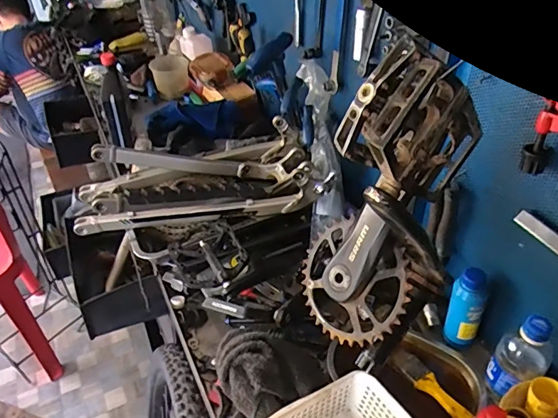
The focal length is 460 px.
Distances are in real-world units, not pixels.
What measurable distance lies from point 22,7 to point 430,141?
2.69 m

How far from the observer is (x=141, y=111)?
4.572 feet

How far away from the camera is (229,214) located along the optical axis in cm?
82.5

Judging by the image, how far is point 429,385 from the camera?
655 mm

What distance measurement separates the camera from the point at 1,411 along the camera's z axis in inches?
44.00

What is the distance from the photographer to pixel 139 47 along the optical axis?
5.702 ft

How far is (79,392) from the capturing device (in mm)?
1573

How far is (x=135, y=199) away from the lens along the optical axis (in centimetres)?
73.6

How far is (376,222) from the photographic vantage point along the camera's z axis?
1.492 feet

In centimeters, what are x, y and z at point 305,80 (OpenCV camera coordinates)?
(5.5, -26.4, 95.1)

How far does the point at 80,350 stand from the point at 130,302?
2.727ft

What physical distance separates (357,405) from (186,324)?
0.31m

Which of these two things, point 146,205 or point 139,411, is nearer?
point 146,205

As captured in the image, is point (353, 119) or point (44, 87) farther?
point (44, 87)

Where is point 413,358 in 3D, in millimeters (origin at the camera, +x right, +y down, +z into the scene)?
(201, 224, 693)

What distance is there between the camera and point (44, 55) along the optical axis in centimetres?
214.7

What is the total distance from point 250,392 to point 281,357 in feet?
0.21

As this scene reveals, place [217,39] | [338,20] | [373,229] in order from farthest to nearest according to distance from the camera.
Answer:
1. [217,39]
2. [338,20]
3. [373,229]

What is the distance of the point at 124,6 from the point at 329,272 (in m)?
1.98

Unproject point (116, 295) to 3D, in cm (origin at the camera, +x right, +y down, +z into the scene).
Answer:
(-35.3, 18.8, 100.4)

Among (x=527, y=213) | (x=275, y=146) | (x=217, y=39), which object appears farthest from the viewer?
(x=217, y=39)

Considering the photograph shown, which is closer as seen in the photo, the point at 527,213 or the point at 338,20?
the point at 527,213

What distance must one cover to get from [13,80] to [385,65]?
7.651 feet
